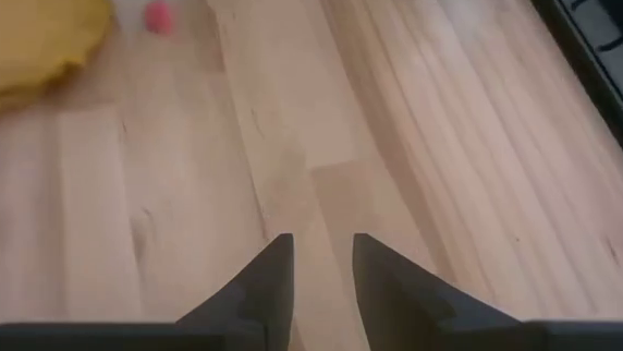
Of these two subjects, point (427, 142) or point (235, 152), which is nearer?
point (235, 152)

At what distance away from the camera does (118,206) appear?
24.5cm

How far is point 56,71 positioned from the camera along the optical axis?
0.247 meters

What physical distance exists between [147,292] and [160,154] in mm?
103

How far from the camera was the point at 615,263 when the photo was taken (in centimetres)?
32.7

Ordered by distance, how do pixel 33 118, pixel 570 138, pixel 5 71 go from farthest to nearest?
pixel 570 138
pixel 33 118
pixel 5 71

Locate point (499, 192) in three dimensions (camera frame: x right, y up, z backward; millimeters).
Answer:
(171, -16, -328)

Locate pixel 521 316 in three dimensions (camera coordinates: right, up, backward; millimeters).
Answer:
(168, -114, -286)

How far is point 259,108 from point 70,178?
15.4 centimetres

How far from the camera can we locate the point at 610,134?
38.9 centimetres

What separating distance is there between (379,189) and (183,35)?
220mm

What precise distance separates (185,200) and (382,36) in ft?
0.844

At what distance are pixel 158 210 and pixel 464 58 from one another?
340mm

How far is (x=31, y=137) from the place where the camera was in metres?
0.248

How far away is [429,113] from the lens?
343 mm

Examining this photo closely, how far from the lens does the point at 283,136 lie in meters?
0.298

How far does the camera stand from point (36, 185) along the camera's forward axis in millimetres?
237

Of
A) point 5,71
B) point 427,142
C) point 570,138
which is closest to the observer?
point 5,71

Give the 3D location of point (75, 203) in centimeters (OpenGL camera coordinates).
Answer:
(-16.7, -2.0, -23.9)

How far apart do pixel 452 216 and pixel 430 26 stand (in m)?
0.214

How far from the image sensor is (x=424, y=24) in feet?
1.281

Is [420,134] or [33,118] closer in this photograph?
[33,118]

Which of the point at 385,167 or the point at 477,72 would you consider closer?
the point at 385,167
